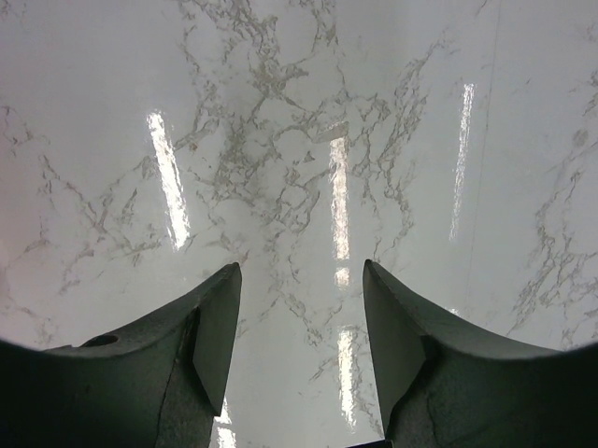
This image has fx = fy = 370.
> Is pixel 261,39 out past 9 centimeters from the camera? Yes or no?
Yes
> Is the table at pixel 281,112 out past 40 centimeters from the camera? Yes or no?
No
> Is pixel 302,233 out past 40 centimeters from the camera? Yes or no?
No
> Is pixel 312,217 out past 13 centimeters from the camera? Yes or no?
Yes
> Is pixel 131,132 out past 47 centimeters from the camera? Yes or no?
No
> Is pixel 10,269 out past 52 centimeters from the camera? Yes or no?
No
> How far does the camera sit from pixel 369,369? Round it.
Around 32 centimeters
